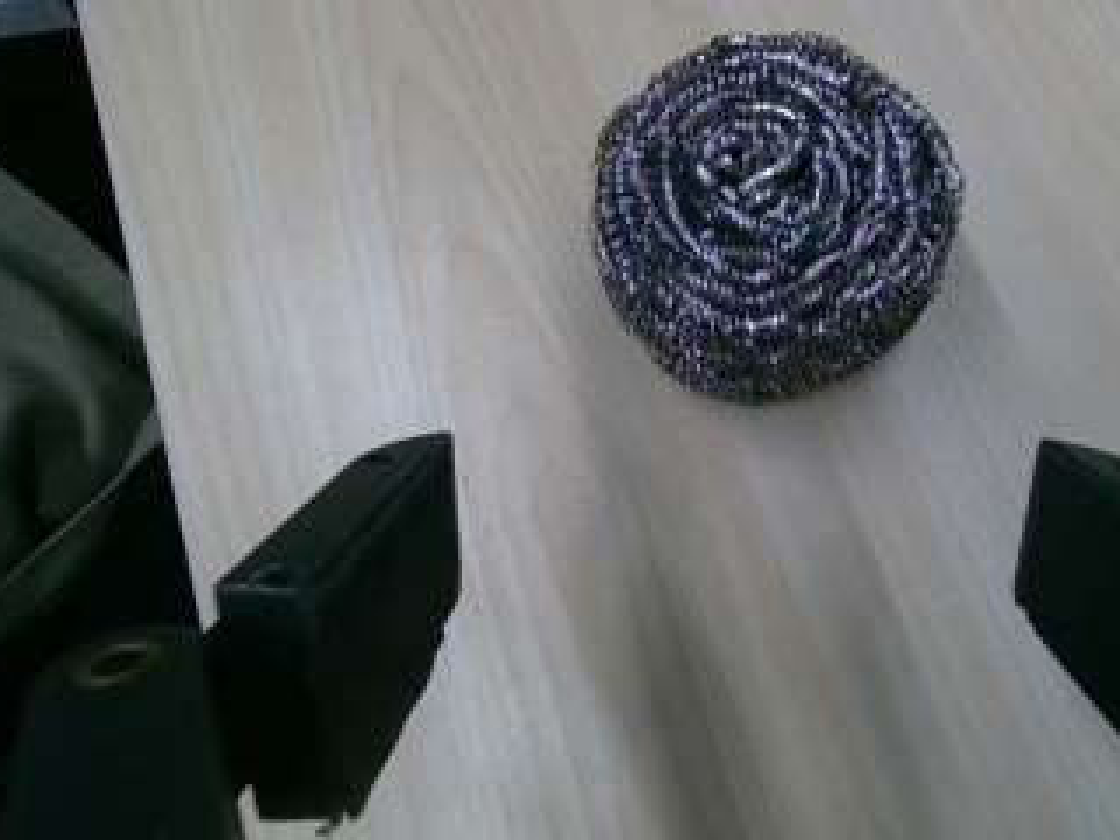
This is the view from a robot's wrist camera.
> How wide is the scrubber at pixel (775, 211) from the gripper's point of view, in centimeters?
Approx. 5.6 cm
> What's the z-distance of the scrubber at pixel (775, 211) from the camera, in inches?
Approx. 4.4 in
